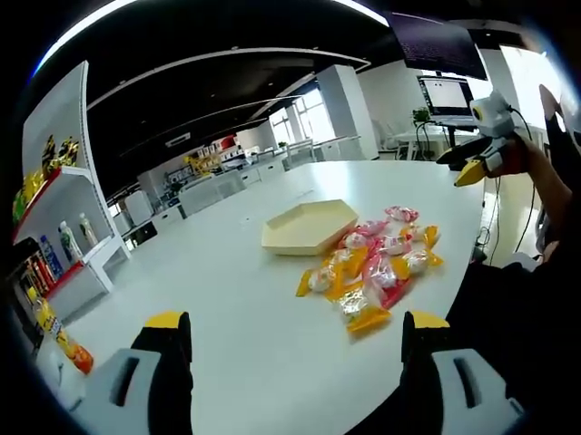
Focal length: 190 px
**Question:** How much extra distance from the camera does the surface at (139, 228) have compared with the surface at (347, 264)?
**Answer:** about 1.69m

**Question:** How much extra distance from the camera does the surface at (326, 77) have compared with the surface at (397, 346)?
**Answer:** about 3.33m

**Question:** How much extra distance from the camera does the surface at (254, 122) have compared with the surface at (228, 81)?
**Answer:** about 2.82m

**Question:** How far away does the surface at (224, 335) sit from the point where this was shot?
**Answer:** about 0.22m

